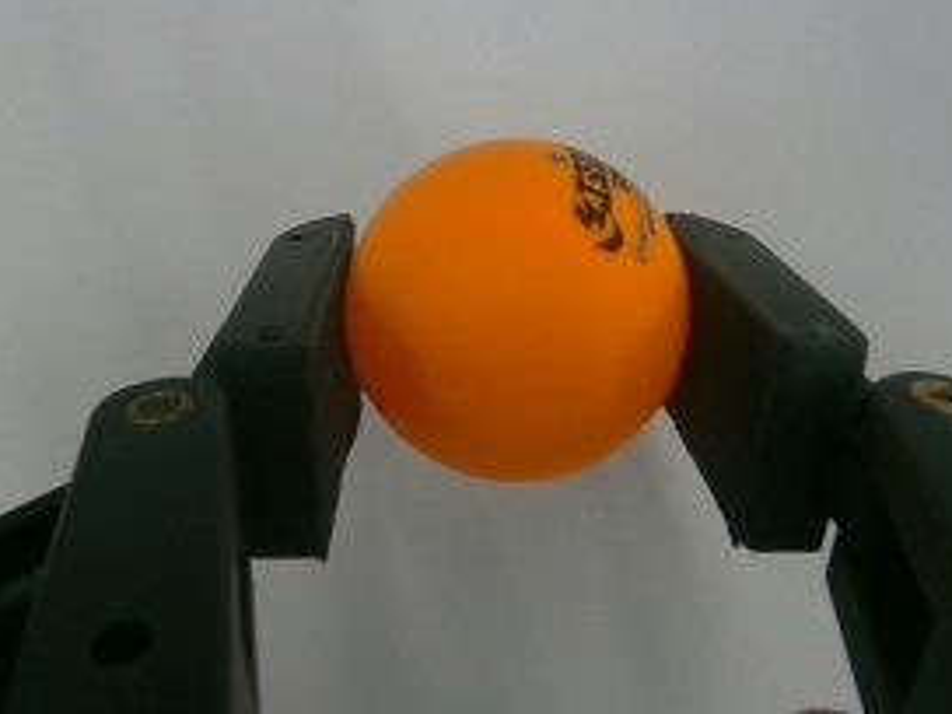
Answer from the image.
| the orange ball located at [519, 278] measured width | 4.1 cm |
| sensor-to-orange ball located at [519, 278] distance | 8.4 cm |
